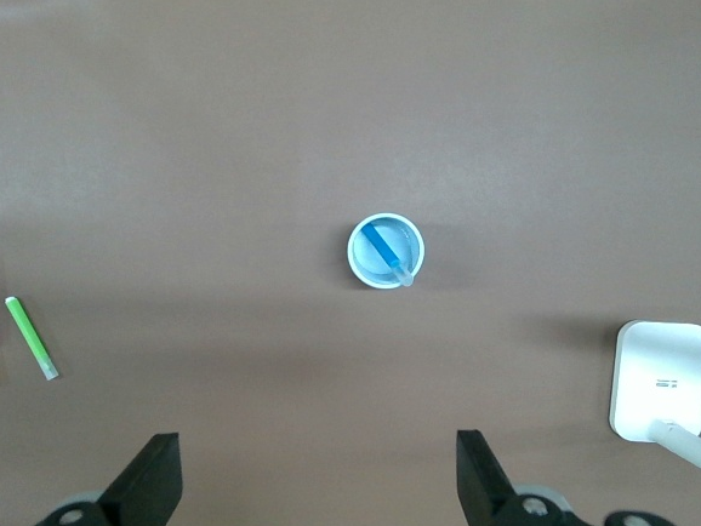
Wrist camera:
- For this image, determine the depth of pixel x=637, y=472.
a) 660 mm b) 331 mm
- a)
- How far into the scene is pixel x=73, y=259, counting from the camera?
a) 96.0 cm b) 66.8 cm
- b)
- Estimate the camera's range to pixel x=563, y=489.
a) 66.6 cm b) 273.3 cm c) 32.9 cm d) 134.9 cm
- a)
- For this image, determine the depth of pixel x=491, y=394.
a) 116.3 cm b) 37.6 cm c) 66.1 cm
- c)
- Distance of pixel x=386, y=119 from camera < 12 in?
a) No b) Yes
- a)
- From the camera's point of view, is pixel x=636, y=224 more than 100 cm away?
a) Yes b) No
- b)
